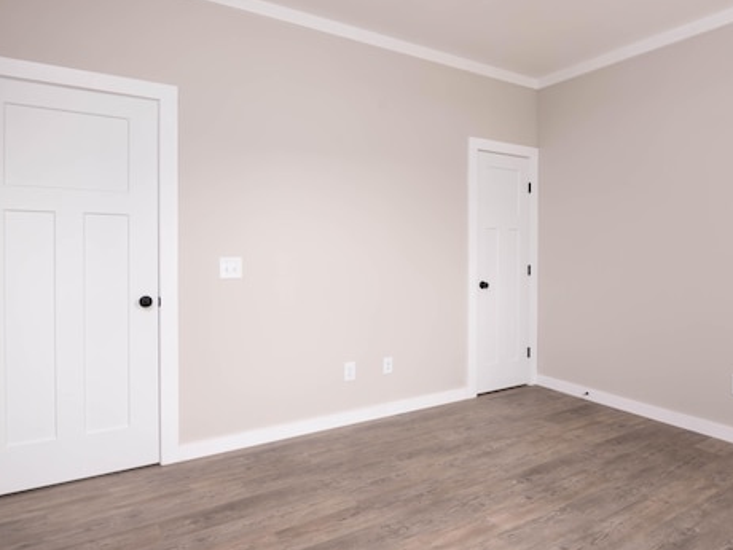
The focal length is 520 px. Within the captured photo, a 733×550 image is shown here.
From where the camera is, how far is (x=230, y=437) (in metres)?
3.29

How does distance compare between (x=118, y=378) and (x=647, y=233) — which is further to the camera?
(x=647, y=233)

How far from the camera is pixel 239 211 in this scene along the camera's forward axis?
329 centimetres

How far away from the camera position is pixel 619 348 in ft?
12.7

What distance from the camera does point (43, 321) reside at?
9.34 feet

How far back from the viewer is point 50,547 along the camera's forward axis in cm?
230

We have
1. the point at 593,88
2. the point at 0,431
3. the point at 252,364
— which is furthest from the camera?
the point at 593,88

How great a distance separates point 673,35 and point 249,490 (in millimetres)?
3960

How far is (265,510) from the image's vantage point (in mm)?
2526

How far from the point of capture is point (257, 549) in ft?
7.23

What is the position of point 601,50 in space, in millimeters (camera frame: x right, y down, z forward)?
(1813, -1729, 3843)

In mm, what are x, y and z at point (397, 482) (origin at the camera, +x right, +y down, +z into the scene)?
(174, 1114, 2767)

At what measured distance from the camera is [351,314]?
3.71 metres

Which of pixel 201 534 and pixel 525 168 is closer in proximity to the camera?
pixel 201 534

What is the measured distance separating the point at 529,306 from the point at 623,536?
2591 mm

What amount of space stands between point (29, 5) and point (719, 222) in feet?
13.5

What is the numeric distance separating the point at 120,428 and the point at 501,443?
7.37ft

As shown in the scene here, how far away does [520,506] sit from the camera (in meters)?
2.45

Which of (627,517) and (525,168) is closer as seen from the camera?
(627,517)

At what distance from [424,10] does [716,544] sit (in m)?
3.31

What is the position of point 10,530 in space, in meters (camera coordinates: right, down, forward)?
(-1.56, 1.13, 2.45)

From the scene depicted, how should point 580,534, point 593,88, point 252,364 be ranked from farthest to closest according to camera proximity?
1. point 593,88
2. point 252,364
3. point 580,534

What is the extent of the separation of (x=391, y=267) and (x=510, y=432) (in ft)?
4.75
